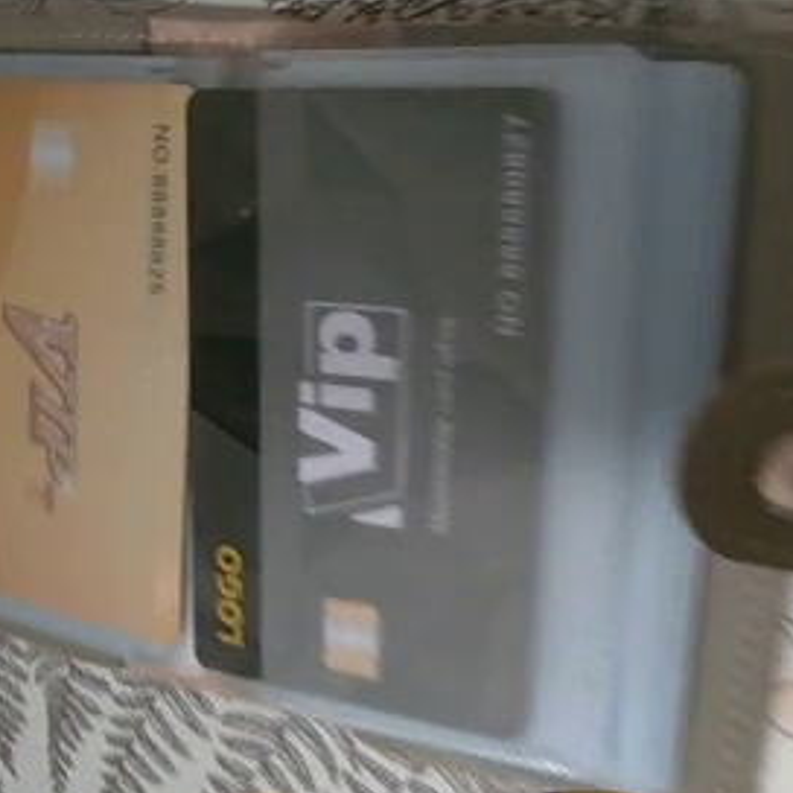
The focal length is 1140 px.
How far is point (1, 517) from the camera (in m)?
0.190
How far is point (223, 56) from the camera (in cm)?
16.5
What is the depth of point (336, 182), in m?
0.151
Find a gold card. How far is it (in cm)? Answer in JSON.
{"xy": [53, 176], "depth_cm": 17.7}
